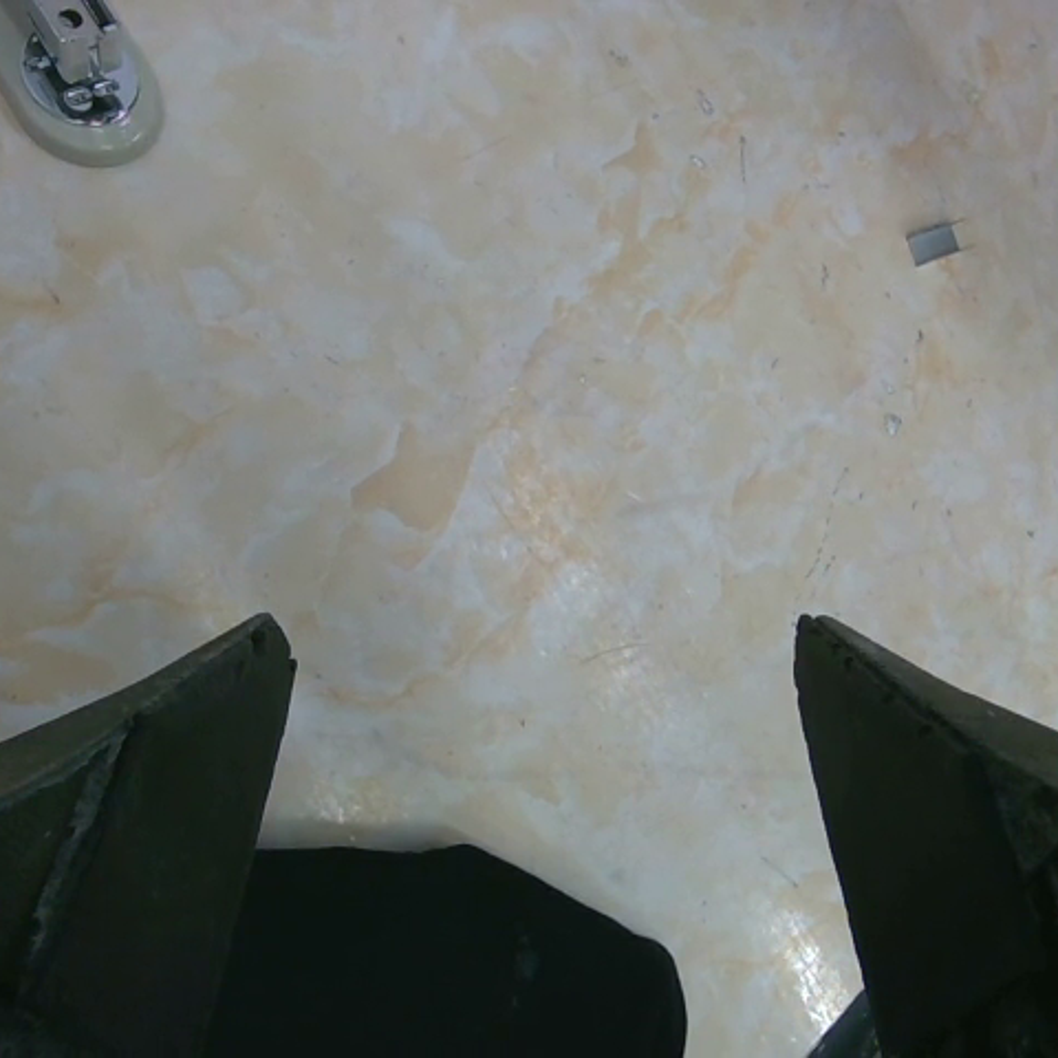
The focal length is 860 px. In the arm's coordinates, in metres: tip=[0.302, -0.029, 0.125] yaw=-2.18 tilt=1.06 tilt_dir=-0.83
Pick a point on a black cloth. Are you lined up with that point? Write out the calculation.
Black cloth: at (446, 953)
Spot straight below the gripper: (409, 649)
Offset right in the image ≈ 0.010 m
Offset up in the image ≈ -0.084 m
Image right, in the arm's axes = (cos(yaw), sin(yaw)) = (cos(-2.18), sin(-2.18)) = (-0.572, -0.820)
Image up, in the arm's axes = (-sin(yaw), cos(yaw)) = (0.820, -0.572)
Move = offset right × image right + offset up × image up = 0.010 × (-0.572, -0.820) + (-0.084) × (0.820, -0.572) = (-0.075, 0.040) m
Target = tip + move = (0.302, -0.029) + (-0.075, 0.040) = (0.227, 0.011) m
Length of the move = √((-0.075)² + 0.040²) = 0.085 m
Lined up (within 0.02 m)? 0.085 ≥ 0.02, so no
